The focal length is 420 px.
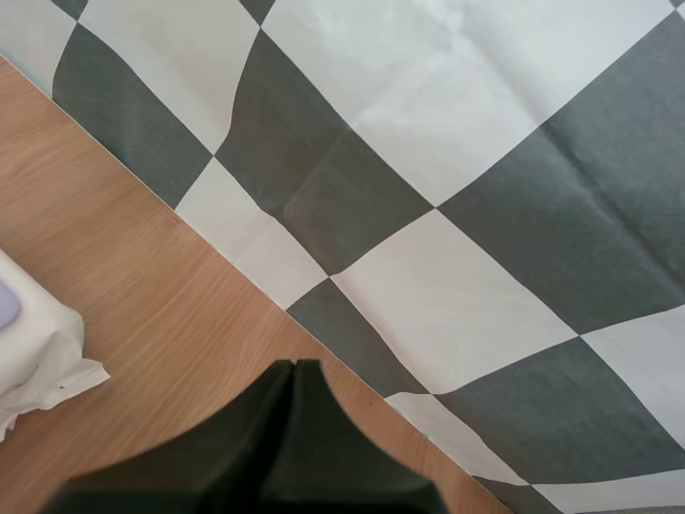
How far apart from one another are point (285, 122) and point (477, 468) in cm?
44.2

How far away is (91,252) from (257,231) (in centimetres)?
14.5

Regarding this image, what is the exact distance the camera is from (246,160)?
35.8cm

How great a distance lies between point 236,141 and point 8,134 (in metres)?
0.201

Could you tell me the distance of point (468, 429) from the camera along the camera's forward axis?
0.437 meters

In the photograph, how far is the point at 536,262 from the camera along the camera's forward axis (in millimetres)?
285

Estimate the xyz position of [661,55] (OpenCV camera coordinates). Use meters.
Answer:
(0.160, -0.104, 0.207)

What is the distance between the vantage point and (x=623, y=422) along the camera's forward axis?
0.347 meters

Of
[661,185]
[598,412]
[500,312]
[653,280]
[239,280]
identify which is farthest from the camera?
[239,280]

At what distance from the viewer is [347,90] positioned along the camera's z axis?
254 mm

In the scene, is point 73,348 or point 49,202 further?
point 49,202

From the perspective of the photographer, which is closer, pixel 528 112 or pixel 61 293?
pixel 528 112

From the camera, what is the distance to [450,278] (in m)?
0.322

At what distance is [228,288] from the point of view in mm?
426

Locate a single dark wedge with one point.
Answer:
(294, 375)

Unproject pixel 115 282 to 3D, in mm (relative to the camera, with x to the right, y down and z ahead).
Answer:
(-199, 18, 357)

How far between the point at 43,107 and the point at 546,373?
518 mm

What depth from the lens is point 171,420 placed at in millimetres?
335
